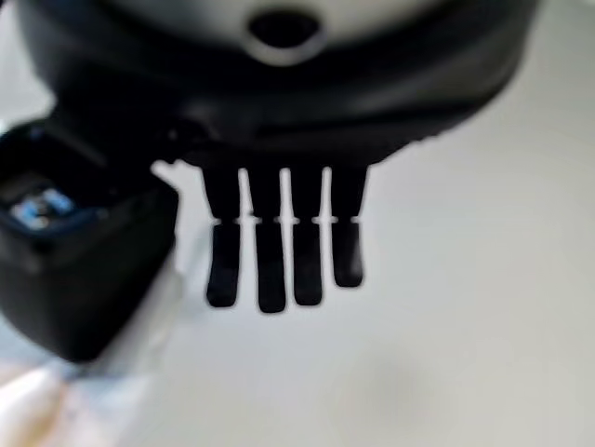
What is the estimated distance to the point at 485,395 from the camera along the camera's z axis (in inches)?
16.37

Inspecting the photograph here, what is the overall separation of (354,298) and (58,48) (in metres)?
0.467

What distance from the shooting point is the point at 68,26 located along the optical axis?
0.221ft

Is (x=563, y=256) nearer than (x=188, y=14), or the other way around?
(x=188, y=14)

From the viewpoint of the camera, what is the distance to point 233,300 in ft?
0.463

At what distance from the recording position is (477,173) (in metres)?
0.595

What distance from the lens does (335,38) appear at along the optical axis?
0.050 metres

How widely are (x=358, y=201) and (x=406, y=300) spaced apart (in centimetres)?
42.6

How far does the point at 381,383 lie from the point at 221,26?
471 mm

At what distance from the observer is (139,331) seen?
172mm

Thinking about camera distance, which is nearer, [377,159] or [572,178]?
[377,159]

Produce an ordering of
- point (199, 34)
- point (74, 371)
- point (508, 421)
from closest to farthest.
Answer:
point (199, 34) < point (74, 371) < point (508, 421)

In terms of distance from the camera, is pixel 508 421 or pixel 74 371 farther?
pixel 508 421

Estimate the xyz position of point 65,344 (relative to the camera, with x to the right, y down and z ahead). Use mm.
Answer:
(-127, 61, 154)

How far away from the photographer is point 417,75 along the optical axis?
0.051m

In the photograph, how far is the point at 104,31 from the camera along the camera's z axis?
0.279 ft

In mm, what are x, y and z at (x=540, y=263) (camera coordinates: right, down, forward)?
(455, 55, 516)

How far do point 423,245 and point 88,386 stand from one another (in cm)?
52.0

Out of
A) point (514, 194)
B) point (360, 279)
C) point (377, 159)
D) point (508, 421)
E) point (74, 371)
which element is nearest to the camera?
point (377, 159)

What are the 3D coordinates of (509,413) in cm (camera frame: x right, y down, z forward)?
(31.5, 26.3, 40.6)

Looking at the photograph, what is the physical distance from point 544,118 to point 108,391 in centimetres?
93.7

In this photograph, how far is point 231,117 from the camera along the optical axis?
61 mm
